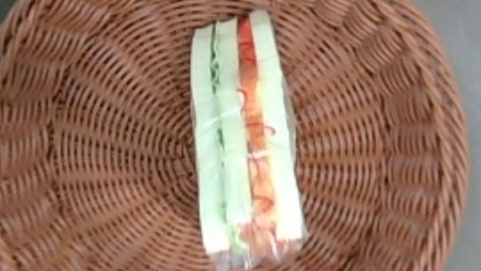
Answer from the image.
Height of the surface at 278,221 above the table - 12.9 cm
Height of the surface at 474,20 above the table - 0.0 cm
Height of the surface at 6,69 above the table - 5.2 cm
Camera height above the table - 45.0 cm
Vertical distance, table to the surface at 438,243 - 5.8 cm
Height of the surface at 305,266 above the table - 1.7 cm
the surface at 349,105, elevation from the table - 1.8 cm
